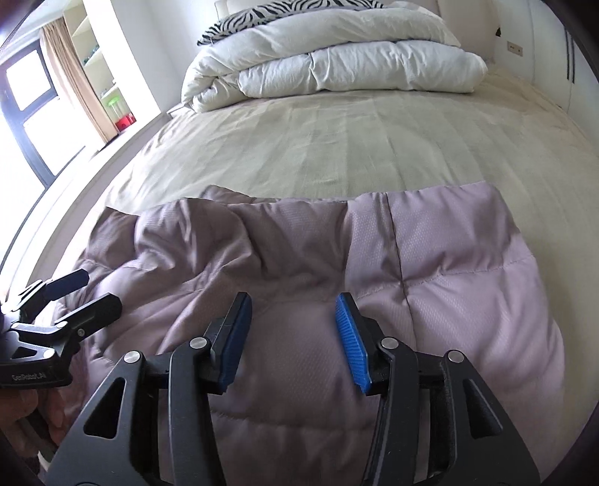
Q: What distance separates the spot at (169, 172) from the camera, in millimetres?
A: roughly 422 millimetres
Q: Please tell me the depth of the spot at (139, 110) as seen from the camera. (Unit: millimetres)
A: roughly 1295 millimetres
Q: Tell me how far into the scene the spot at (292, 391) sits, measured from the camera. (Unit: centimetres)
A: roughly 9.1 centimetres
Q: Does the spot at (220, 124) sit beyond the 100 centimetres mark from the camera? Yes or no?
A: no
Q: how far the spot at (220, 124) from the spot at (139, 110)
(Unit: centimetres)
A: roughly 146.0 centimetres
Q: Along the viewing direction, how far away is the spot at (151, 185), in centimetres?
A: roughly 41.3 centimetres
